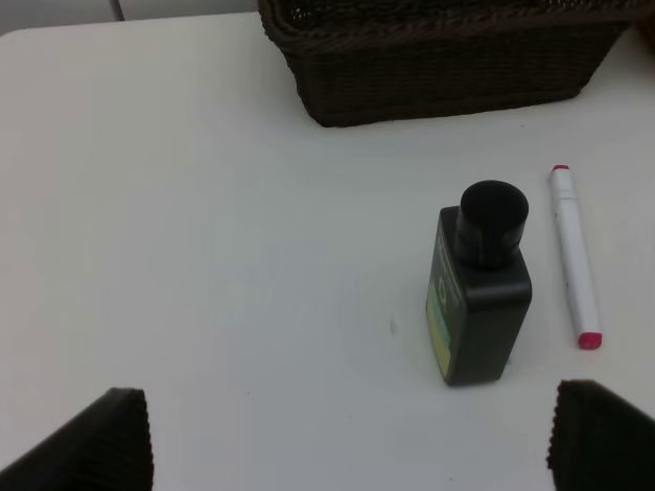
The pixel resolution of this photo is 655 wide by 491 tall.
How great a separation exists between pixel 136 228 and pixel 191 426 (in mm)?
173

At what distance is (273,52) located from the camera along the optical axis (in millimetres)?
619

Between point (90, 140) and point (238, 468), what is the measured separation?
0.33 meters

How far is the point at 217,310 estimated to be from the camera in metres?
0.45

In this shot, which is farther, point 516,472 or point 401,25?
point 401,25

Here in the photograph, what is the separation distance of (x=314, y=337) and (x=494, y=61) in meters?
0.26

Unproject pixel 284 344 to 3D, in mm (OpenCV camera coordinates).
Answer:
(-29, 67, 433)

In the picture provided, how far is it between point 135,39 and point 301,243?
1.028 ft

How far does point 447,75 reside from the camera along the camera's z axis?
1.677 feet

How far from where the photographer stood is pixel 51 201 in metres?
0.52

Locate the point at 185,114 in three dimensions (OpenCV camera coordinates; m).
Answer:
(-0.128, -0.118, 0.574)

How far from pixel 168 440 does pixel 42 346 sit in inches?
4.71

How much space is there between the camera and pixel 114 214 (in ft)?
1.67

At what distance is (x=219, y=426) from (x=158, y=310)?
3.97 inches

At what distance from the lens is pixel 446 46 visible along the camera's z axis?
0.48 metres

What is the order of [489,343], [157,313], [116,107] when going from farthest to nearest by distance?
[116,107], [157,313], [489,343]

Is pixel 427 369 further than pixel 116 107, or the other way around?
pixel 116 107

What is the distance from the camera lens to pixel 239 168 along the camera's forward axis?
532 mm

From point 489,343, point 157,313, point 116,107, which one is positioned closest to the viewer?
point 489,343

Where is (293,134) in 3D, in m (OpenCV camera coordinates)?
(-0.030, -0.097, 0.552)

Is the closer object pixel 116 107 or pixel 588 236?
pixel 588 236

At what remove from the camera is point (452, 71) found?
508 mm

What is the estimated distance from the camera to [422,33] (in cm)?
46.0
